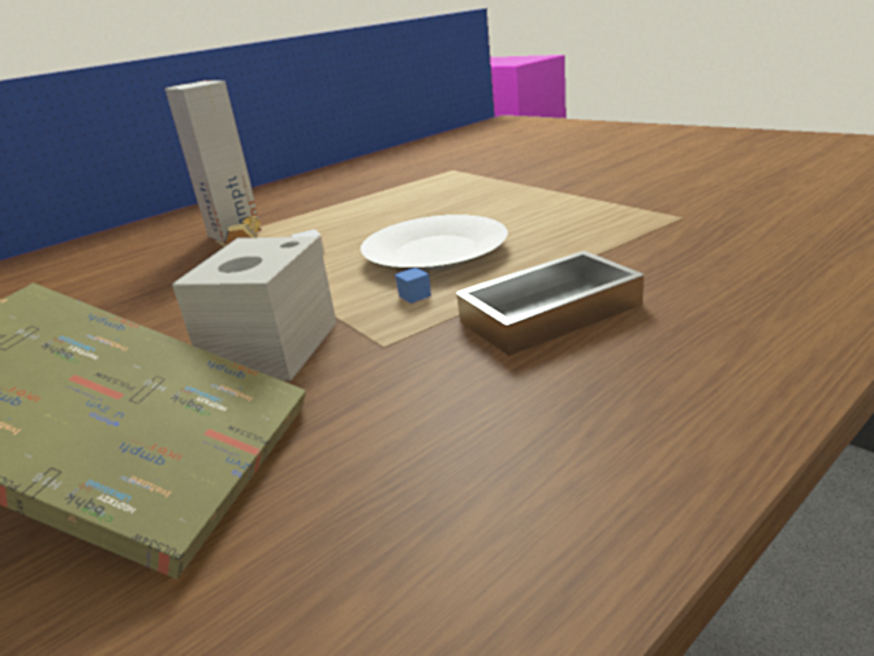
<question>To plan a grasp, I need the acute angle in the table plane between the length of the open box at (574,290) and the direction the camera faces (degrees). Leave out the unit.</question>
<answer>65</answer>
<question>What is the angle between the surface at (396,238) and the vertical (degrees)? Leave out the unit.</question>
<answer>67</answer>
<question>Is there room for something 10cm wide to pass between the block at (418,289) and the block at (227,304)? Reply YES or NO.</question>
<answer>NO</answer>
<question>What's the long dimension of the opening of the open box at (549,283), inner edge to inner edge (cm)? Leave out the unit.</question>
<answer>11</answer>
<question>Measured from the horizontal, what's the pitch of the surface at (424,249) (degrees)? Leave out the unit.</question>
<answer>0</answer>
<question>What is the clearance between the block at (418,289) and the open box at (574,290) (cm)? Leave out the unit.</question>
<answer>6</answer>
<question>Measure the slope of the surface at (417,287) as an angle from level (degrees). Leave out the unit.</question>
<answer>90</answer>
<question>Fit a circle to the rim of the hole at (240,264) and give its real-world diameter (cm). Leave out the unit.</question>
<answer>3</answer>
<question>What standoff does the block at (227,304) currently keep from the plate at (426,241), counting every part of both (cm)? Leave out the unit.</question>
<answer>8</answer>
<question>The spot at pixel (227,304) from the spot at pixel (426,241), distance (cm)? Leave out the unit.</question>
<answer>28</answer>
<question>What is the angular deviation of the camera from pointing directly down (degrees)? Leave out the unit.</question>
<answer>63</answer>
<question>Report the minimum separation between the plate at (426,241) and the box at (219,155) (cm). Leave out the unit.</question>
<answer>19</answer>
